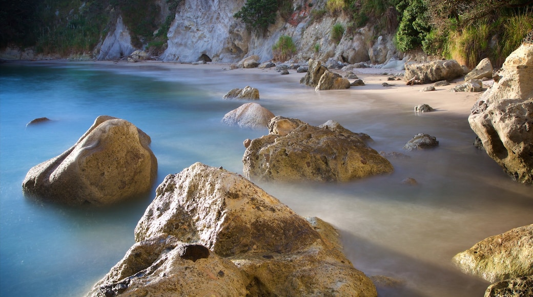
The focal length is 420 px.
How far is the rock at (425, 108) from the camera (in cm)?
793.4
